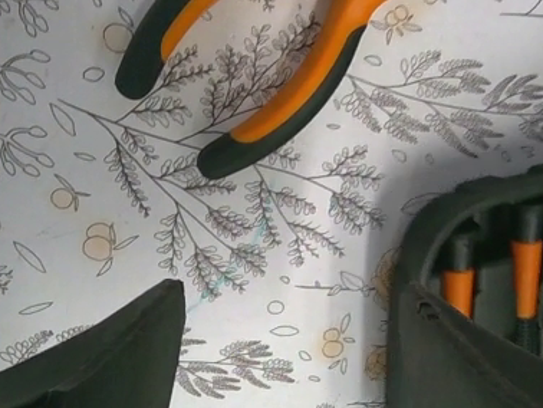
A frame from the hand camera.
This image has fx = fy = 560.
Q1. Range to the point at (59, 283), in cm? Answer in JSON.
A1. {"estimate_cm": 19.4}

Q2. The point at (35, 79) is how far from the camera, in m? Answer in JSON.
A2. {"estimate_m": 0.176}

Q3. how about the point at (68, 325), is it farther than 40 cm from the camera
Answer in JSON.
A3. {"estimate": false}

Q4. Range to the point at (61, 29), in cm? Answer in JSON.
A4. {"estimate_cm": 17.4}

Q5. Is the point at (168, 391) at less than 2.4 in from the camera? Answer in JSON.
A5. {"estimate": false}

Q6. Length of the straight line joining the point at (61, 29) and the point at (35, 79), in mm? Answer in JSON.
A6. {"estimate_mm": 17}

